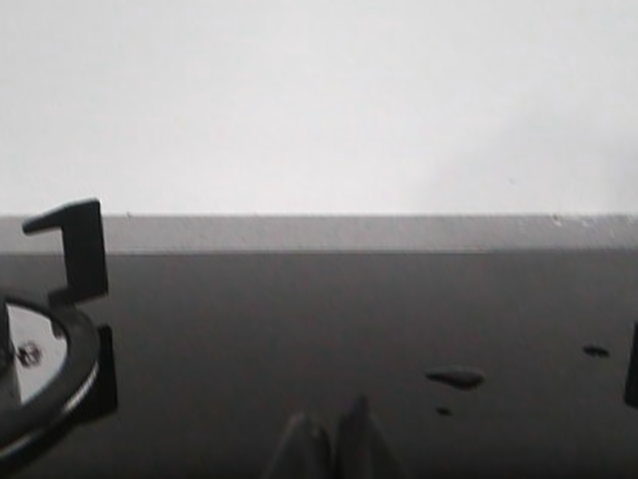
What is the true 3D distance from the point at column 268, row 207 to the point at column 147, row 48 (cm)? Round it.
About 14cm apart.
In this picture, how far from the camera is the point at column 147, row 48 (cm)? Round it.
52cm.
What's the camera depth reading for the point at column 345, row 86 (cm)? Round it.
Approximately 54cm.
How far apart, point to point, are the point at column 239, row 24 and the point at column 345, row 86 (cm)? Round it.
Best guess: 8cm.
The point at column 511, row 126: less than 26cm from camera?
No.
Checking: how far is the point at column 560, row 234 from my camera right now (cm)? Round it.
I'd say 53cm.
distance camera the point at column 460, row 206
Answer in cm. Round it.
Approximately 57cm.
